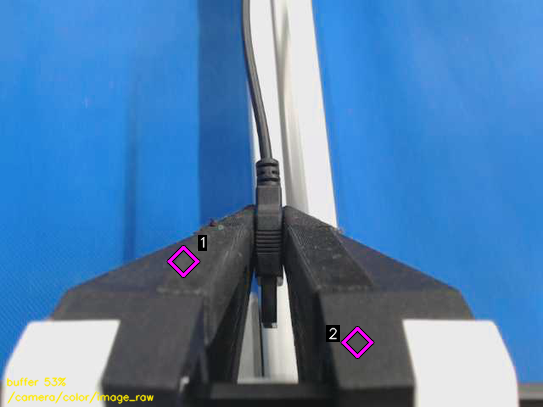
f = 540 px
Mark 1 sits 7.9 centimetres from the camera.
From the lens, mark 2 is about 5.6 centimetres away.
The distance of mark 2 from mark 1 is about 3.2 centimetres.
